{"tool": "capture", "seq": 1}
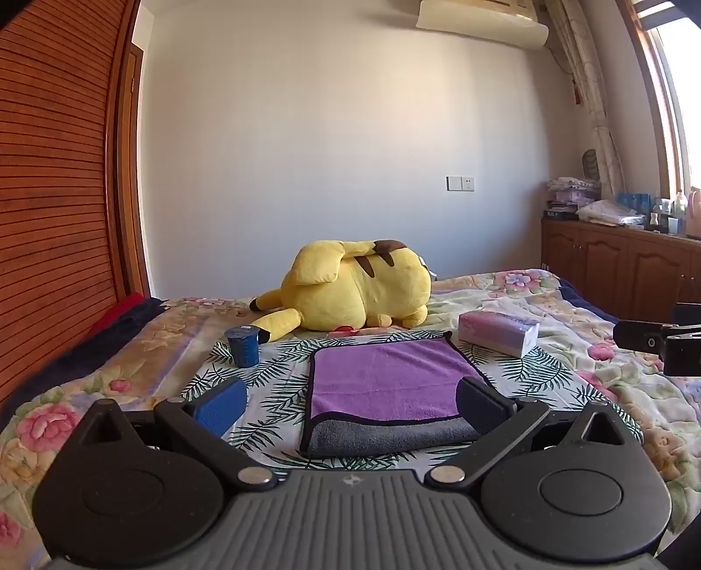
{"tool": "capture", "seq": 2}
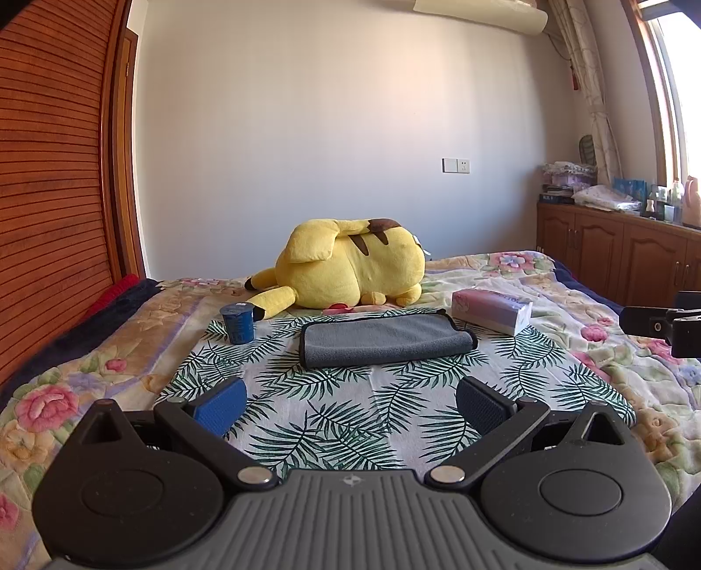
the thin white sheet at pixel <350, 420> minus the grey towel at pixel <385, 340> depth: -19.0 centimetres
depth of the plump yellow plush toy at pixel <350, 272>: 81.5 centimetres
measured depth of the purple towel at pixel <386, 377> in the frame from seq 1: 53.7 centimetres
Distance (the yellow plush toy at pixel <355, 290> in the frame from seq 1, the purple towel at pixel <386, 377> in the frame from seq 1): 32.2 centimetres
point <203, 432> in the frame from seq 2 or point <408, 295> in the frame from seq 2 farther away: Point <408, 295> in the frame from seq 2
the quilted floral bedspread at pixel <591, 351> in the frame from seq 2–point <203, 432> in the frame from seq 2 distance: 69.1 centimetres
